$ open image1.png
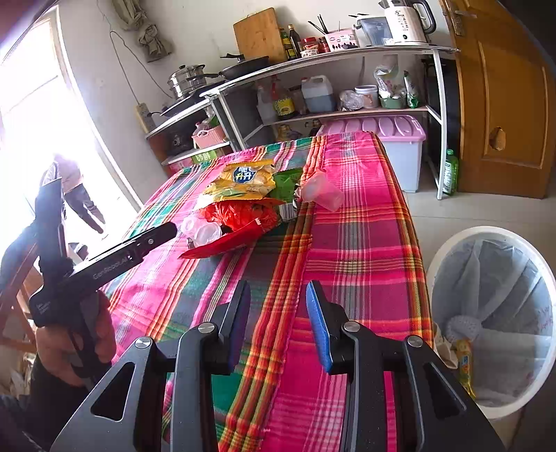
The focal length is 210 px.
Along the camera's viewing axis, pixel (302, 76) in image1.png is 98.3 centimetres out.
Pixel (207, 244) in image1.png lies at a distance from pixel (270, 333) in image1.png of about 10.6 centimetres.
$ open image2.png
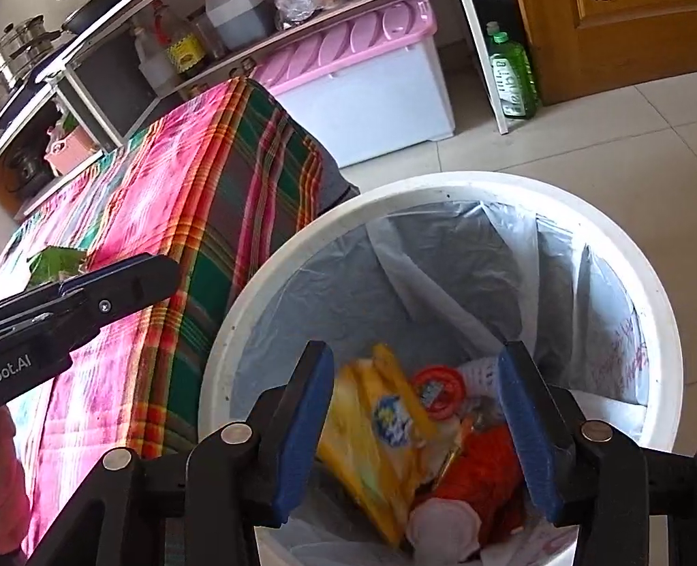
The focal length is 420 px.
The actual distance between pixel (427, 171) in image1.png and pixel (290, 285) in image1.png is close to 121.9 centimetres.
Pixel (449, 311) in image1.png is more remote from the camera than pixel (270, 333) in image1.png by 9.4 centimetres.
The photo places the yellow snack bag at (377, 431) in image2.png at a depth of 26.0 centimetres.
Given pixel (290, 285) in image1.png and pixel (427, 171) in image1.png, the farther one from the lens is pixel (427, 171) in image1.png.
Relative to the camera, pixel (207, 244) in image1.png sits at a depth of 20.9 centimetres.
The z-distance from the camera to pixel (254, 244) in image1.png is 25.2 centimetres.
